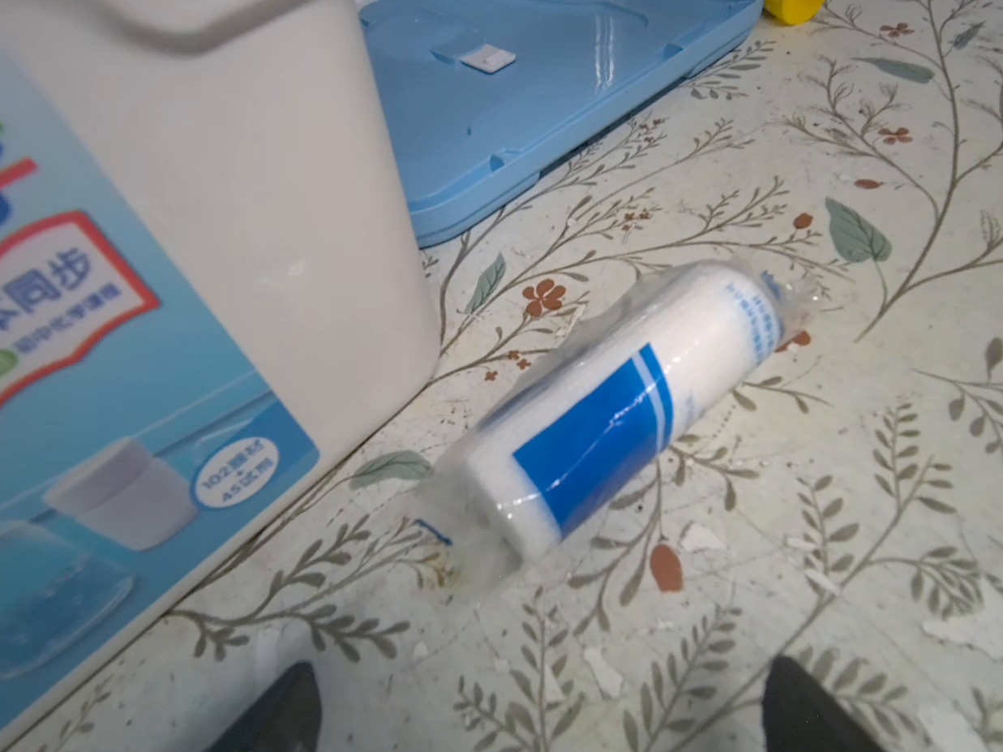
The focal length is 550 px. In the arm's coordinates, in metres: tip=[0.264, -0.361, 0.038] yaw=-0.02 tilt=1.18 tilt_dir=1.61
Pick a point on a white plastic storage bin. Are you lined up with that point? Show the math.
White plastic storage bin: at (49, 73)
Going straight down, the gripper lands at: (551, 726)
Error right in the image: about -0.049 m
Error up in the image: about 0.050 m
Image right, in the arm's axes = (cos(yaw), sin(yaw)) = (cos(-0.02), sin(-0.02)) = (1.000, -0.020)
Image up, in the arm's axes = (-sin(yaw), cos(yaw)) = (0.020, 1.000)
Move = error right * image right + error up * image up = -0.049 * (1.000, -0.020) + 0.050 * (0.020, 1.000) = (-0.048, 0.051) m
New position = tip + move = (0.264, -0.361) + (-0.048, 0.051) = (0.216, -0.310) m
Distance to move = sqrt((-0.048)^2 + 0.051^2) = 0.070 m
Lined up (within 0.02 m)? 0.070 >= 0.02, so no
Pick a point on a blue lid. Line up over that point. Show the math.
Blue lid: at (611, 16)
Going straight down, the gripper lands at: (551, 726)
Error right in the image: about 0.043 m
Error up in the image: about 0.313 m
Image right, in the arm's axes = (cos(yaw), sin(yaw)) = (cos(-0.02), sin(-0.02)) = (1.000, -0.020)
Image up, in the arm's axes = (-sin(yaw), cos(yaw)) = (0.020, 1.000)
Move = error right * image right + error up * image up = 0.043 * (1.000, -0.020) + 0.313 * (0.020, 1.000) = (0.049, 0.312) m
New position = tip + move = (0.264, -0.361) + (0.049, 0.312) = (0.313, -0.049) m
Distance to move = sqrt(0.049^2 + 0.312^2) = 0.316 m
Lined up to begin with (within 0.02 m)? 0.316 >= 0.02, so no
